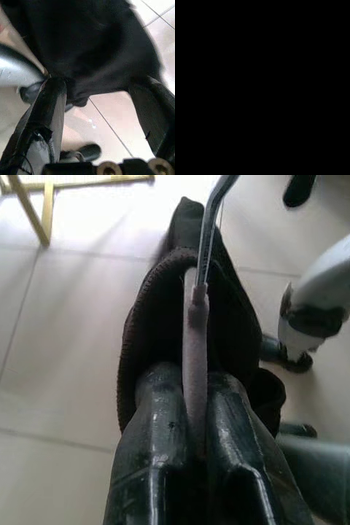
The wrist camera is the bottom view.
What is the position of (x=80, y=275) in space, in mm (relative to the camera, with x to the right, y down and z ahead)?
(-277, -219, 849)

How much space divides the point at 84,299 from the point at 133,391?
792 millimetres

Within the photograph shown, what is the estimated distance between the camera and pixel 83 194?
0.923 meters

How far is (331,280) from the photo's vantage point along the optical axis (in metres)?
0.403

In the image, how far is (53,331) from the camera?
2.684ft

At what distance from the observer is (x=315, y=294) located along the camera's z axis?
17.47 inches

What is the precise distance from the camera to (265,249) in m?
0.863

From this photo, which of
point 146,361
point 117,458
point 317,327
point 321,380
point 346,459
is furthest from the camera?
point 321,380

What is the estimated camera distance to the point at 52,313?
829mm

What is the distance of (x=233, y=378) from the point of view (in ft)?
0.257

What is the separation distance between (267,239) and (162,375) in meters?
0.898

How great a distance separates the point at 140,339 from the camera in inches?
3.77

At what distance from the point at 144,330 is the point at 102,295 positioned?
0.780 metres

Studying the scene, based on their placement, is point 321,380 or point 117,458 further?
point 321,380

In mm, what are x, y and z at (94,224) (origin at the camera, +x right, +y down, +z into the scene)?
(-249, -388, 892)

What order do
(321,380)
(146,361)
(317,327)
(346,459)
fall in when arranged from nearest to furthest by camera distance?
(146,361) < (346,459) < (317,327) < (321,380)

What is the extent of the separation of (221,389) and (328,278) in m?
0.399

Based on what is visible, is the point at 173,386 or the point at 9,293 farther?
the point at 9,293

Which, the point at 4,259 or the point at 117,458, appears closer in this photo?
the point at 117,458

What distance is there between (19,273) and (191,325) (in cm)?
94.1

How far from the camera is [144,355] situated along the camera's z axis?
0.320ft

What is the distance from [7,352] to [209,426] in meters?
0.890

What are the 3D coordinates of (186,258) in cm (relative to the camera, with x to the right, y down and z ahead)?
(0.3, -2.9, 9.4)
